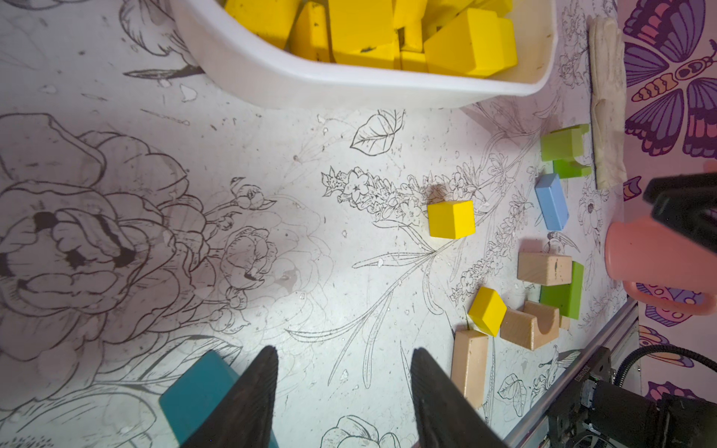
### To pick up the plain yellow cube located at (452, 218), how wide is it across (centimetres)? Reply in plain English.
The plain yellow cube located at (452, 218): about 3.4 centimeters.

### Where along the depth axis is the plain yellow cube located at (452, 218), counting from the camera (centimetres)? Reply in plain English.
Approximately 19.0 centimeters.

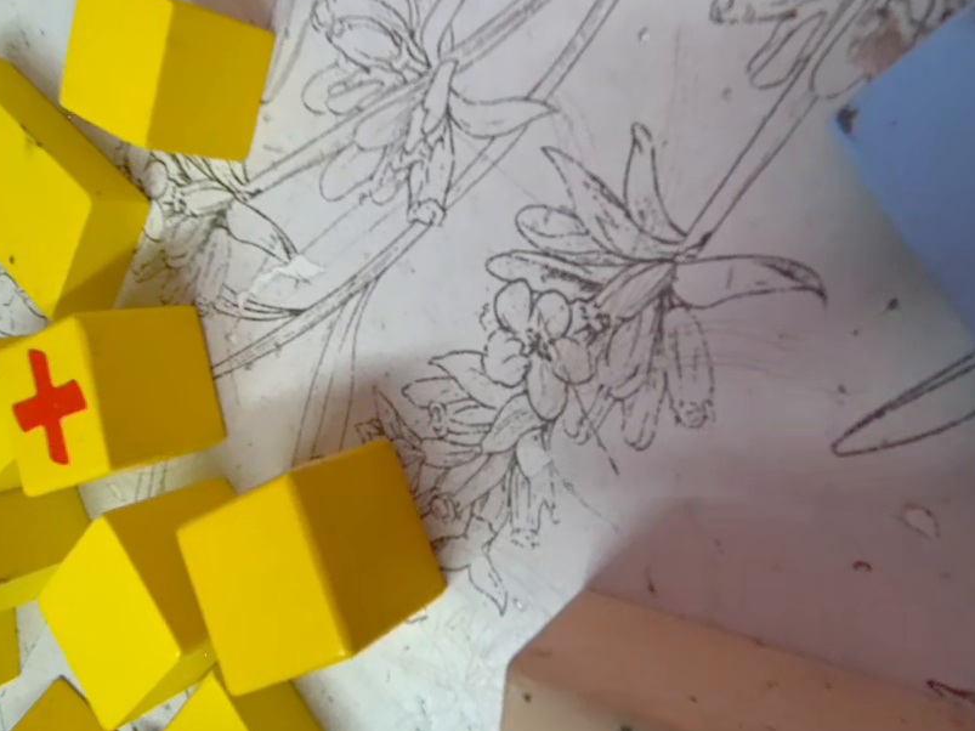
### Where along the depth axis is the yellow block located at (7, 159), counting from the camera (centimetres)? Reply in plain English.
Approximately 18.0 centimeters.

